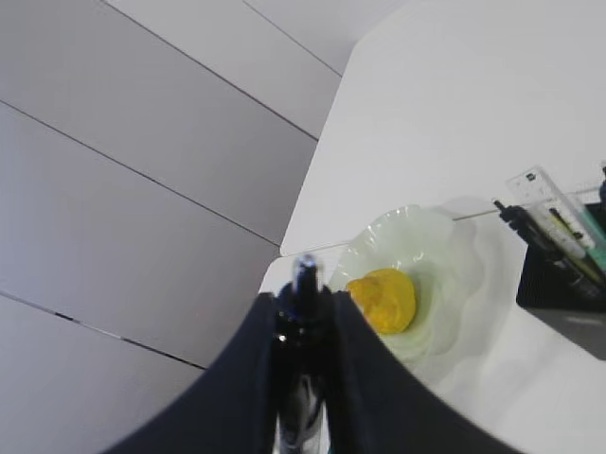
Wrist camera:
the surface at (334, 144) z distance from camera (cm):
98.2
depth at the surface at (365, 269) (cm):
61.2
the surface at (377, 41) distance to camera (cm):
107.3
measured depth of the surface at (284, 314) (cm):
10.0
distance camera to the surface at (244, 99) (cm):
155.1
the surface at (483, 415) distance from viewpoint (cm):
41.1
